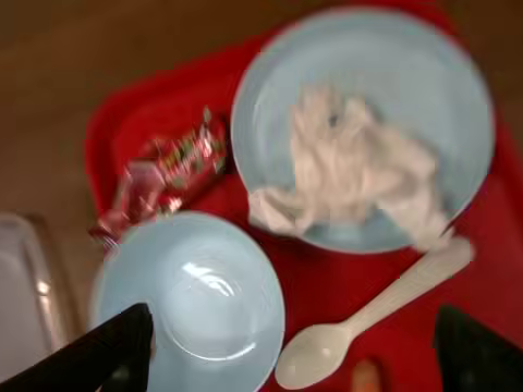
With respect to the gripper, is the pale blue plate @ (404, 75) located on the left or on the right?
The pale blue plate @ (404, 75)? right.
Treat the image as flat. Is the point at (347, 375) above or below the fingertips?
In the image, the point at (347, 375) is below the fingertips.
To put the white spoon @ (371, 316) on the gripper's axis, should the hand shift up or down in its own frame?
In gripper coordinates, pointing straight at the white spoon @ (371, 316) requires the gripper to move down.
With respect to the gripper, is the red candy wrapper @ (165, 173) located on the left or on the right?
The red candy wrapper @ (165, 173)? left.
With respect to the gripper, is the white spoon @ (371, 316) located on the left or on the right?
The white spoon @ (371, 316)? right.
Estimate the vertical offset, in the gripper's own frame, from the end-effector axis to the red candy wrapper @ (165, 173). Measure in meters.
Shift 0.028 m down.
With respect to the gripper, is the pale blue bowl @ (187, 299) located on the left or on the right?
The pale blue bowl @ (187, 299)? left.
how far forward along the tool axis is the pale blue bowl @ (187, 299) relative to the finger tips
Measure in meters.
0.120 m in the pointing direction.
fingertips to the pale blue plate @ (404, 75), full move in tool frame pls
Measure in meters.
Go 0.084 m right, 0.037 m up and 0.215 m forward.
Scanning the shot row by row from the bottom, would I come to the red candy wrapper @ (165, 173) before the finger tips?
No.
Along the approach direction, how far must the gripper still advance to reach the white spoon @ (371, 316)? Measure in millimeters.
The white spoon @ (371, 316) is 106 mm ahead.
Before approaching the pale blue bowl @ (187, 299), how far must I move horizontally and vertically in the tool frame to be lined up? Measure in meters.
The alignment correction needed for the pale blue bowl @ (187, 299) in the end effector's frame is 0.075 m left and 0.102 m down.
